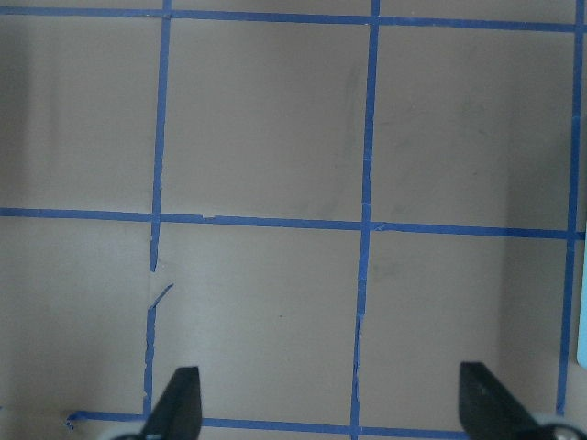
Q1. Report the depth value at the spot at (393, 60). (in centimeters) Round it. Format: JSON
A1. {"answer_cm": 49}

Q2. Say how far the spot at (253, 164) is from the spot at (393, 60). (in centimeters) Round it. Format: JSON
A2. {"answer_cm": 20}

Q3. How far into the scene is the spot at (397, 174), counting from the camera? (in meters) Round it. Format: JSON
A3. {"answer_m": 0.49}

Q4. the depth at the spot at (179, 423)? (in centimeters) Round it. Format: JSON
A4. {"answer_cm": 12}

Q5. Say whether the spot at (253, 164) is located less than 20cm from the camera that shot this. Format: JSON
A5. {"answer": false}

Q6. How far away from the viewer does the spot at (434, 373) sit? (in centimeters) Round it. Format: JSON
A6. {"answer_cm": 49}

